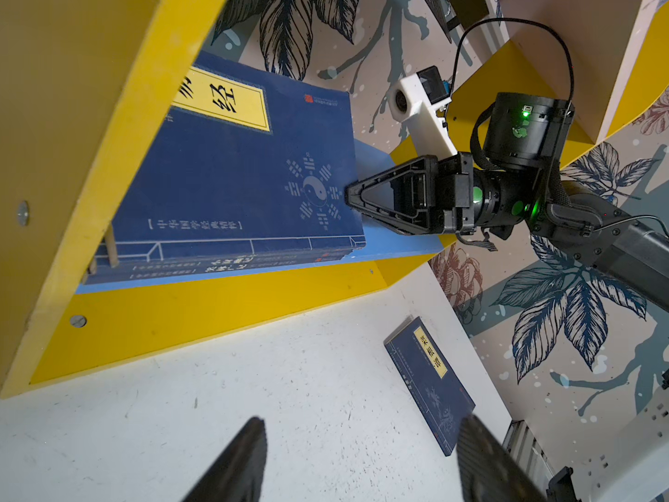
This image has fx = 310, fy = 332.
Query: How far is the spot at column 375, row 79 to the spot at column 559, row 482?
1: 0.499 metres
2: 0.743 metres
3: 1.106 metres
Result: 2: 0.743 metres
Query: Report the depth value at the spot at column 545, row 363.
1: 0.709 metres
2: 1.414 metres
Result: 1: 0.709 metres
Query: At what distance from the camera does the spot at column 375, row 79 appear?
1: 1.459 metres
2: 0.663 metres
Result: 2: 0.663 metres
